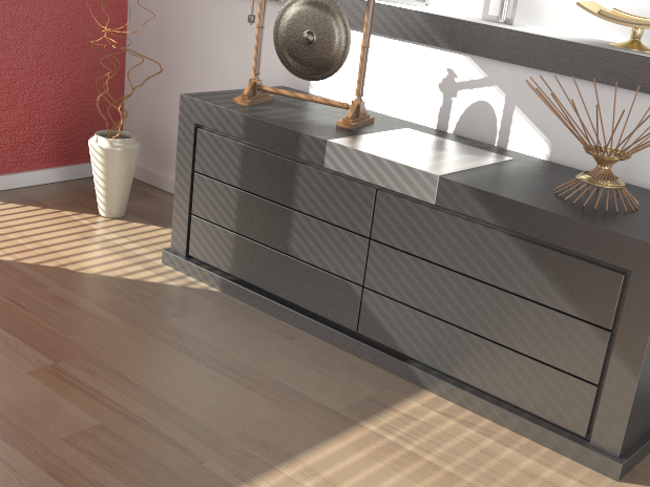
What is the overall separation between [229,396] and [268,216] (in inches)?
26.9

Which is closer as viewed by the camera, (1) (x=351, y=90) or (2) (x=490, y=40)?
(2) (x=490, y=40)

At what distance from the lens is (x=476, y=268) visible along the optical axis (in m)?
2.47

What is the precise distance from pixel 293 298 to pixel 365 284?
31cm

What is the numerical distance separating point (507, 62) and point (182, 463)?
62.4 inches

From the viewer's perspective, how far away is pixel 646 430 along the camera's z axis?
7.92 feet

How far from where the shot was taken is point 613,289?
2.22m

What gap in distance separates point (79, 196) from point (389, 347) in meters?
1.74

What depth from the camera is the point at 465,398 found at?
254 cm

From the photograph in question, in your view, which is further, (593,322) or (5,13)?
(5,13)

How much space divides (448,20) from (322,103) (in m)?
0.49

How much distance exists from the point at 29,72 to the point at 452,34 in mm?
1792

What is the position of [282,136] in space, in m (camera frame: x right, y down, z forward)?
(-0.13, -0.32, 2.84)

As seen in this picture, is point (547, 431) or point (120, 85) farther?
point (120, 85)

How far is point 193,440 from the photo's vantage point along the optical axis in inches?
88.7

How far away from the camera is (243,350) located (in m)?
2.74

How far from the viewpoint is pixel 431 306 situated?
259 centimetres

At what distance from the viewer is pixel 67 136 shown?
13.3 ft

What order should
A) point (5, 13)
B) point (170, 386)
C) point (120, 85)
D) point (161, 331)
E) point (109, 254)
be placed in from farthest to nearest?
1. point (120, 85)
2. point (5, 13)
3. point (109, 254)
4. point (161, 331)
5. point (170, 386)

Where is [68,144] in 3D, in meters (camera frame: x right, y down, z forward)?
(-1.10, -0.43, 4.06)

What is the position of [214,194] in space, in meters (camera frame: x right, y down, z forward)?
(-0.36, -0.16, 3.09)

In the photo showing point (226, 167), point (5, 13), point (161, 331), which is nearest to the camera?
point (161, 331)

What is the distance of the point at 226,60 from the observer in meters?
3.74
